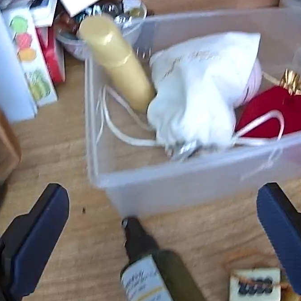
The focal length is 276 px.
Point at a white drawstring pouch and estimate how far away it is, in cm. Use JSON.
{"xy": [200, 84], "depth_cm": 18.5}
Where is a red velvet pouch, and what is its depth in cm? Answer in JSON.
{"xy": [284, 110], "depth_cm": 23.5}
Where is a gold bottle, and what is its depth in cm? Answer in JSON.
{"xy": [118, 66], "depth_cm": 20.0}
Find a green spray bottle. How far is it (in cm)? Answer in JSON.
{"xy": [163, 285], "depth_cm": 12.6}
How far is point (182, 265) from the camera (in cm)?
14.4
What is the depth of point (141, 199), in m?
0.171
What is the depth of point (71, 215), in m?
0.200
